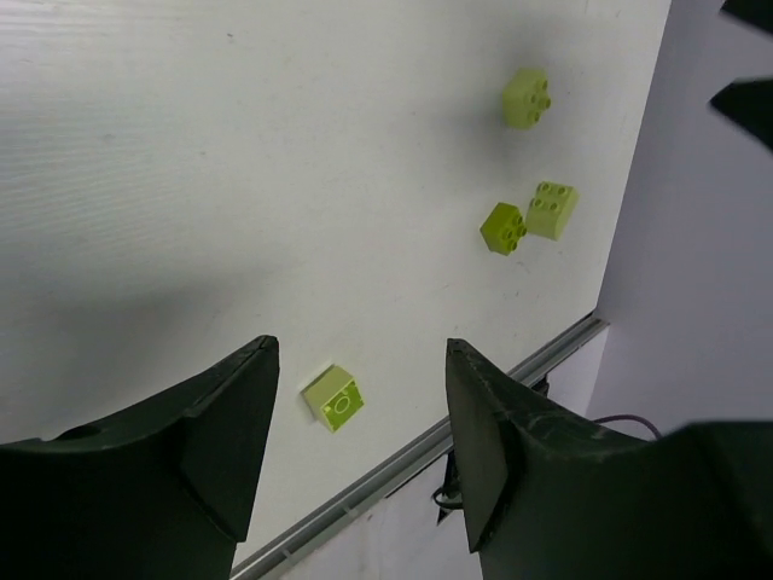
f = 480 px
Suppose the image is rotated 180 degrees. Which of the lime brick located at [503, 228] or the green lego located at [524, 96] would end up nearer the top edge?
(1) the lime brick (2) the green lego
(1)

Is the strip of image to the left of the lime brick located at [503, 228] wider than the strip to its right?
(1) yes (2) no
(1)

